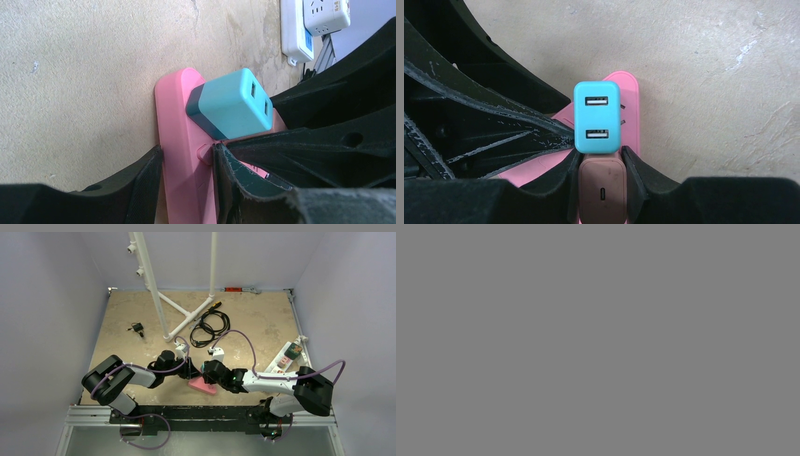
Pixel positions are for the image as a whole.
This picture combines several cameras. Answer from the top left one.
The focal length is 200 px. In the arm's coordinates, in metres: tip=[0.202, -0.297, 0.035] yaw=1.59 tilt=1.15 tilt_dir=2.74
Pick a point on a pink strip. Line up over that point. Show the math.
Pink strip: at (180, 140)
Spot straight below the gripper: (190, 146)
Offset right in the image: about -0.014 m
Offset up in the image: about 0.004 m
Image right, in the arm's axes = (cos(yaw), sin(yaw)) = (cos(1.59), sin(1.59)) = (-0.019, 1.000)
Image up, in the arm's axes = (-sin(yaw), cos(yaw)) = (-1.000, -0.019)
Move = offset right * image right + offset up * image up = -0.014 * (-0.019, 1.000) + 0.004 * (-1.000, -0.019) = (-0.004, -0.014) m
Target = tip + move = (0.202, -0.297) + (-0.004, -0.014) = (0.198, -0.311) m
Distance to move = sqrt((-0.004)^2 + (-0.014)^2) = 0.015 m
Already lined up (within 0.02 m)? 0.015 < 0.02, so yes
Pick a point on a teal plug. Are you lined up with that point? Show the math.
Teal plug: at (231, 103)
Spot straight below the gripper: (190, 146)
Offset right in the image: about -0.009 m, ignoring height (the point only appears right of the landing spot because of the viewpoint)
Offset up in the image: about 0.025 m
Image right, in the arm's axes = (cos(yaw), sin(yaw)) = (cos(1.59), sin(1.59)) = (-0.019, 1.000)
Image up, in the arm's axes = (-sin(yaw), cos(yaw)) = (-1.000, -0.019)
Move = offset right * image right + offset up * image up = -0.009 * (-0.019, 1.000) + 0.025 * (-1.000, -0.019) = (-0.025, -0.009) m
Target = tip + move = (0.202, -0.297) + (-0.025, -0.009) = (0.177, -0.306) m
Distance to move = sqrt((-0.025)^2 + (-0.009)^2) = 0.027 m
Lined up (within 0.02 m)? 0.027 >= 0.02, so no
